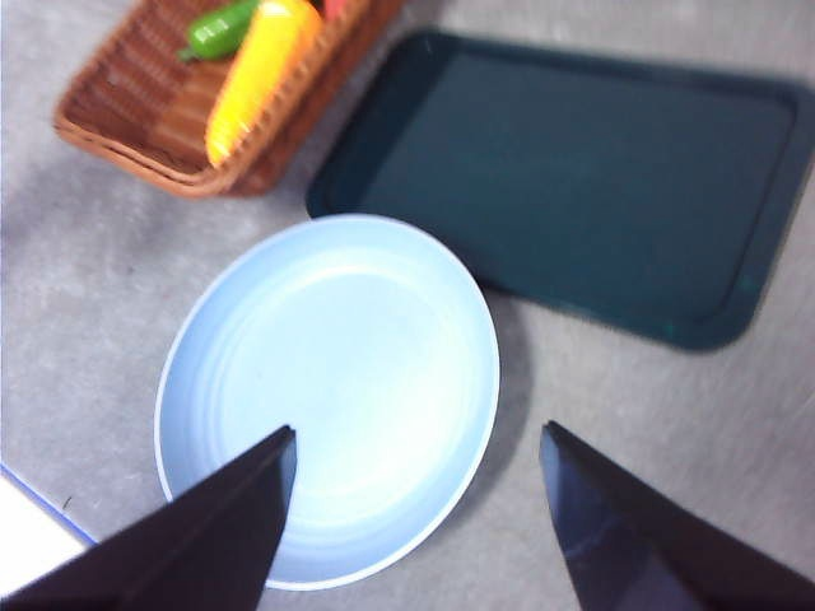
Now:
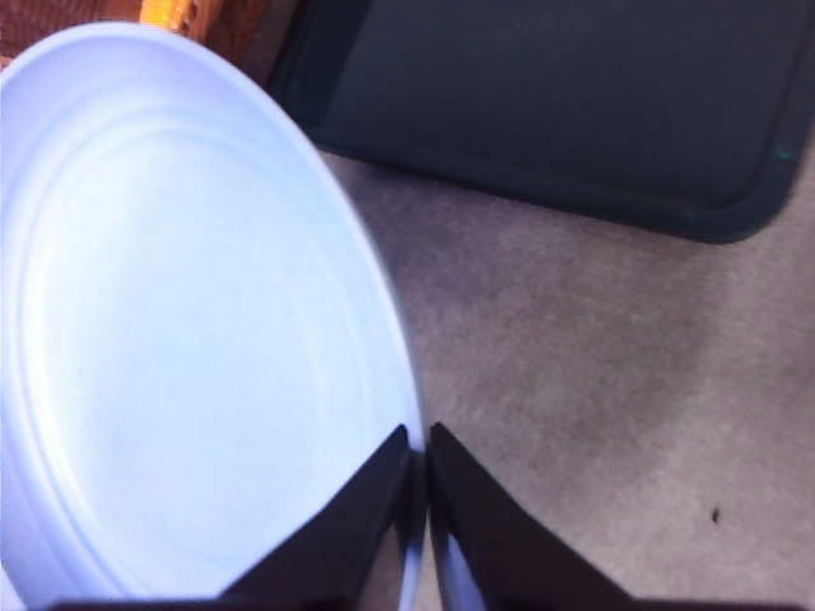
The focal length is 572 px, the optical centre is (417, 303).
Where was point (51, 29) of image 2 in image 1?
[121, 112]
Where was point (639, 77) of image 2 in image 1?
[631, 213]
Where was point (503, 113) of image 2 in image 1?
[516, 229]
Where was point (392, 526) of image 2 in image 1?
on the gripper
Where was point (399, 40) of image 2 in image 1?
[431, 161]
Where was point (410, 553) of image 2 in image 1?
on the gripper
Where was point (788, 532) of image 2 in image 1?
out of view
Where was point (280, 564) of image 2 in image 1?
on the gripper
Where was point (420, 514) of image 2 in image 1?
on the gripper
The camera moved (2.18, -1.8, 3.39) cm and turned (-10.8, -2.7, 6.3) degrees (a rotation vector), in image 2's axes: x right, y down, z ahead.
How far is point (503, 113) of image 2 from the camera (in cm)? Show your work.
Same point in image 1: (516, 229)
Lens distortion: small
With the camera's turn undone = (516, 229) rotated by (10.8, 2.7, -6.3) degrees = (534, 101)
Parallax in x = 534 - 503 = 31 px
Pixels from centre = 534 - 417 = 117 px
Depth = (focal length · move right - pixels from centre · move ahead) / parallax = (572 · 2.18 - 117 · 3.39) / 31 = (1246.96 - 396.63) / 31 = 850.33 / 31 = 27.4 cm
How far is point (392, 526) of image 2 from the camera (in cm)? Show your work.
Same point in image 1: it moves with the camera, so can't triangulate
Depth by eye ≈ 8.8 cm
